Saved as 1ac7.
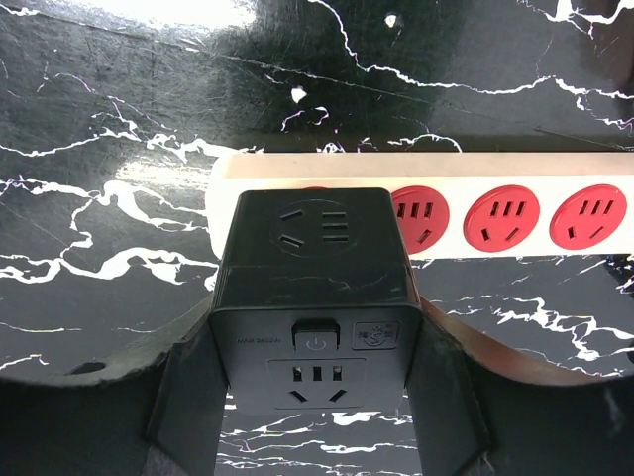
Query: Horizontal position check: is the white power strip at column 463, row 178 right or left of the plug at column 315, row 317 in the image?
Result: right
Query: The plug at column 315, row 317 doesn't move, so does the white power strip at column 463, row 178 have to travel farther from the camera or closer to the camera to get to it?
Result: closer
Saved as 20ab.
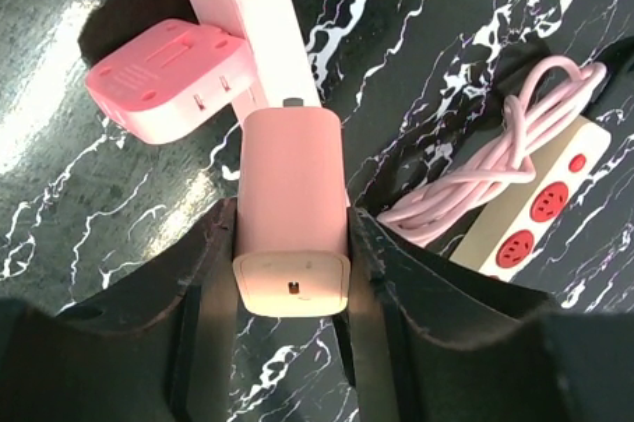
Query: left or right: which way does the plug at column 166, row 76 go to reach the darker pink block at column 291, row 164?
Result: right
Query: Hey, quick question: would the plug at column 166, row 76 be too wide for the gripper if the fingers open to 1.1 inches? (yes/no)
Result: Yes.
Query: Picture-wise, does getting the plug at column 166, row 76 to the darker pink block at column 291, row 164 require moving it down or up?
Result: down
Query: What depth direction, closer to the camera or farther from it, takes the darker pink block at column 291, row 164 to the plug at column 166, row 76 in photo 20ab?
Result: farther
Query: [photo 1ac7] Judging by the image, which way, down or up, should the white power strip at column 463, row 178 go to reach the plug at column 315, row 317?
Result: down
